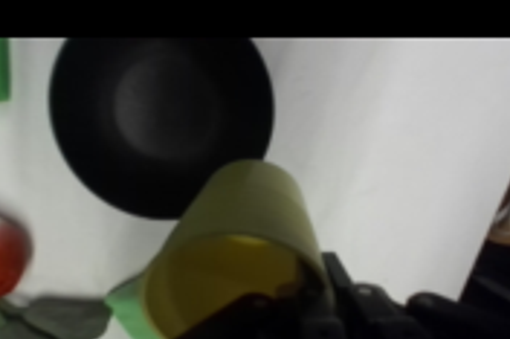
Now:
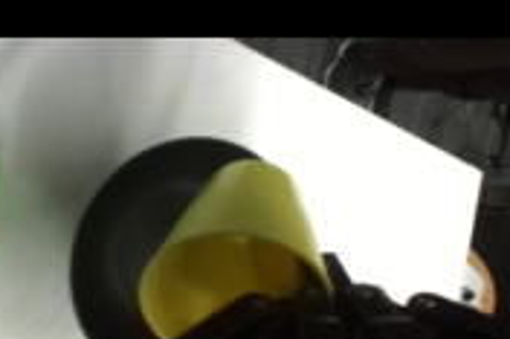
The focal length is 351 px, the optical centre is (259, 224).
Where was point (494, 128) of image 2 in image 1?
out of view
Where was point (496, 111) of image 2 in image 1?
out of view
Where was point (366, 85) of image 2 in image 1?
out of view
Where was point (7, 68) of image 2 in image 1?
out of view
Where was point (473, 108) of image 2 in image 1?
out of view
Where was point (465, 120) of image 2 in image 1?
out of view
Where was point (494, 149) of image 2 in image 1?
out of view
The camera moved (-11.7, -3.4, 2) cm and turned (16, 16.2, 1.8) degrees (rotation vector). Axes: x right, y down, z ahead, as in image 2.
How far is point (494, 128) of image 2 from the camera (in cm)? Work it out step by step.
Same point in image 1: out of view, so can't triangulate
Estimated depth ≈ 179.5 cm
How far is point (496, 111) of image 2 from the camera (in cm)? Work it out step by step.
Same point in image 1: out of view, so can't triangulate
Estimated depth ≈ 174.8 cm
